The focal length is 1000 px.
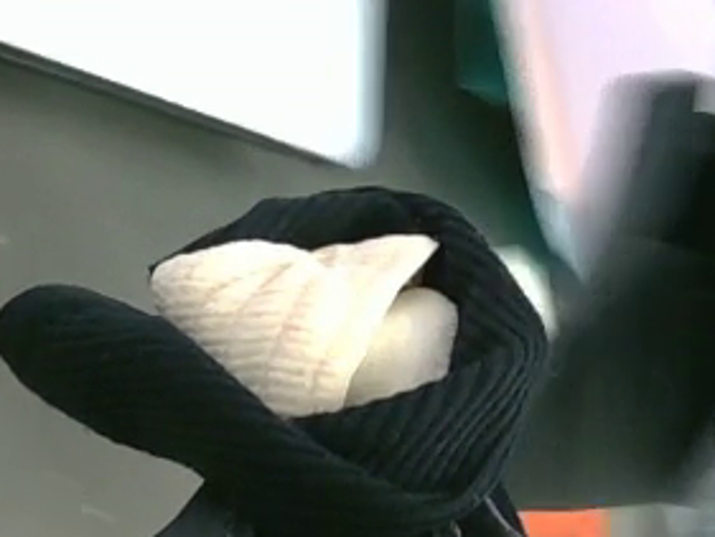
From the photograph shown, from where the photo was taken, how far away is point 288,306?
121 mm

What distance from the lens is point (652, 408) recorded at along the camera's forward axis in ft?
0.711

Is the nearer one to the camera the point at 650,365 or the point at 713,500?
the point at 713,500

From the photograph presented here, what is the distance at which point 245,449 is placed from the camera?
0.107 metres

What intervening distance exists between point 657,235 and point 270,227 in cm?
11.2

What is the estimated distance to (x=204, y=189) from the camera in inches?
17.82

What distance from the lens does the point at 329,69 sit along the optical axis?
0.446m

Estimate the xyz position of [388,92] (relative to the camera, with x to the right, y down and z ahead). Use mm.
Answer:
(17, -98, 569)

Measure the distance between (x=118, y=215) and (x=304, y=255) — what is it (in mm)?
290

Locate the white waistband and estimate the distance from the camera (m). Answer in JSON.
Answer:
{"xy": [304, 311], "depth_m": 0.120}

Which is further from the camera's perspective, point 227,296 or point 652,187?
point 652,187

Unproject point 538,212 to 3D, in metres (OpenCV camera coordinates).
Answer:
(0.115, -0.035, 0.643)

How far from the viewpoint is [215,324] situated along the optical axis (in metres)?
0.122

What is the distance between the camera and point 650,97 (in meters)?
0.231

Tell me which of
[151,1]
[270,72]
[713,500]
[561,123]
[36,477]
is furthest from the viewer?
[561,123]

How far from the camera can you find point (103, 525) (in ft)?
1.163

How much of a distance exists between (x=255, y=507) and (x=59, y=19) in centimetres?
27.3
